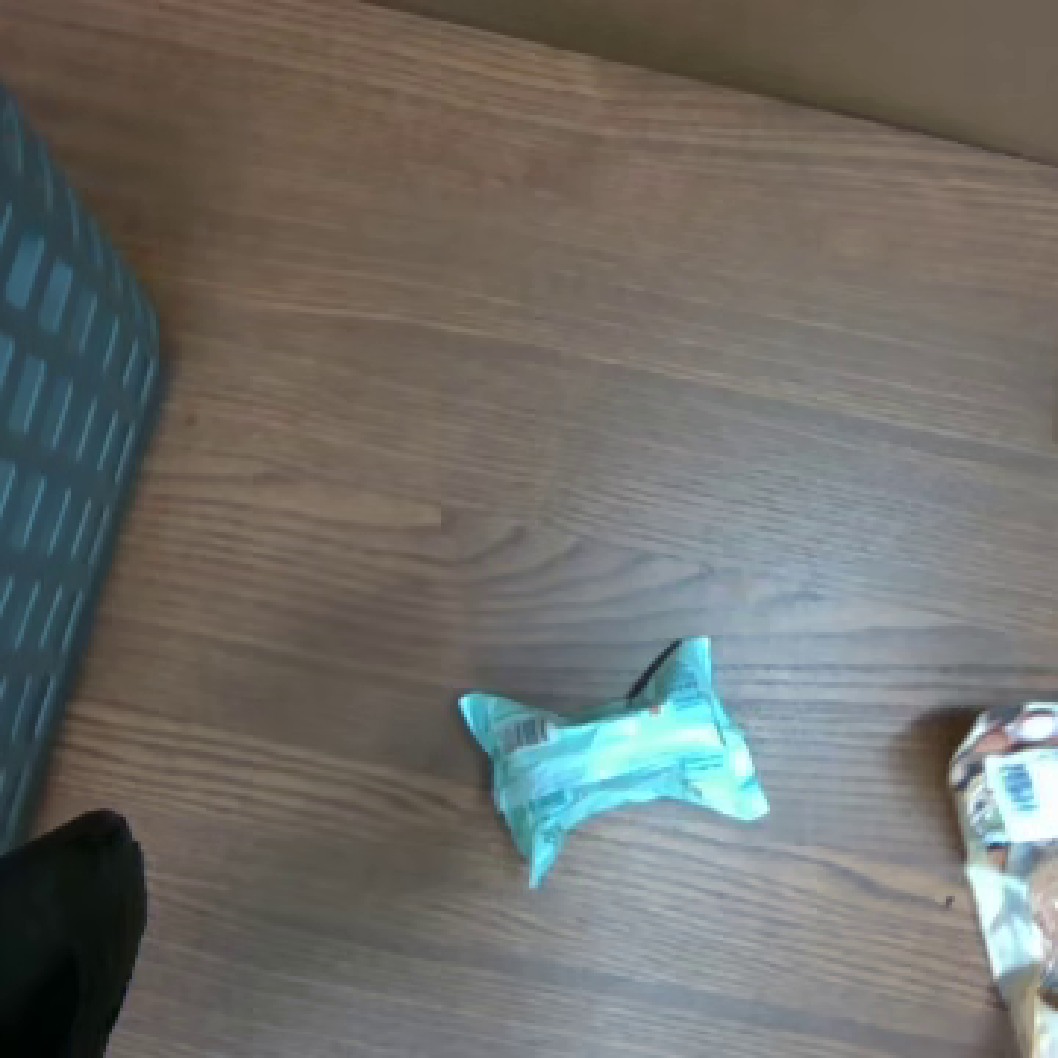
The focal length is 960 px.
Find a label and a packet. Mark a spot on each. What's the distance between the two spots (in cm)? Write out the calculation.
Label: at (1056, 792), depth: about 42.7 cm
Packet: at (650, 747), depth: about 40.6 cm
Difference in the image plane: about 18.4 cm
Depth difference = 42.7 - 40.6 = 2.1 cm
Distance = sqrt(difference in the image plane^2 + depth difference^2) = sqrt(18.4^2 + 2.1^2) = 18.5 cm
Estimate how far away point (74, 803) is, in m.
0.427
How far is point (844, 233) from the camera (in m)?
0.499
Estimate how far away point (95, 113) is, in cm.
47.9
